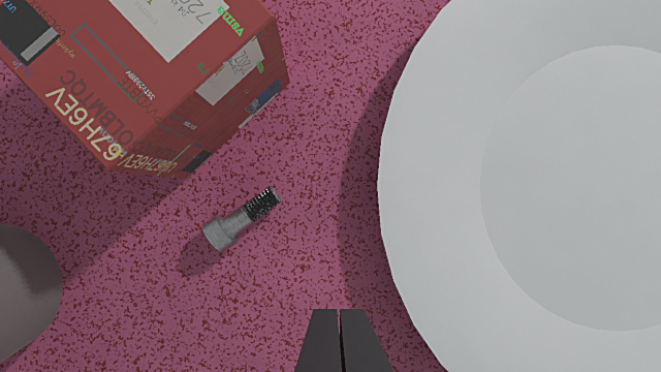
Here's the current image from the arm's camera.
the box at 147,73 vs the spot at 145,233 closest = box at 147,73
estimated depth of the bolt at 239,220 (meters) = 0.15
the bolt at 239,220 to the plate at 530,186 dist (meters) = 0.14
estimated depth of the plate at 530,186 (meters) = 0.17
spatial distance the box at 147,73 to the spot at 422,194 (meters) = 0.11
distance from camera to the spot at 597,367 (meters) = 0.16
